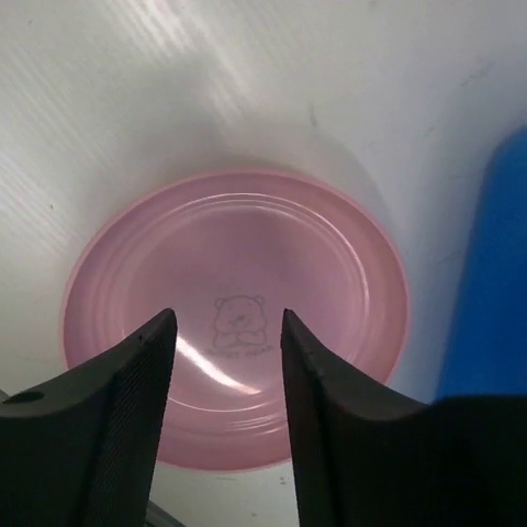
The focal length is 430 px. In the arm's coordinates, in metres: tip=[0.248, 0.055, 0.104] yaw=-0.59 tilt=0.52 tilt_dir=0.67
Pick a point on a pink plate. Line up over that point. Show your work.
Pink plate: pixel (230, 247)
Where the gripper would land: (204, 232)
Gap right in the picture ≈ 0.014 m
Gap up in the picture ≈ -0.010 m
Picture right, in the arm's axes = (cos(yaw), sin(yaw)) = (cos(-0.59), sin(-0.59)) = (0.831, -0.556)
Picture up, in the arm's axes = (-sin(yaw), cos(yaw)) = (0.556, 0.831)
Move = gap right · picture right + gap up · picture up = 0.014 · (0.831, -0.556) + (-0.010) · (0.556, 0.831) = (0.006, -0.016) m
Goal = tip + move = (0.248, 0.055) + (0.006, -0.016) = (0.254, 0.039) m
Distance to move = √(0.006² + (-0.016)²) = 0.017 m
Lined up before the move (within 0.02 m)? 0.017 < 0.02, so yes
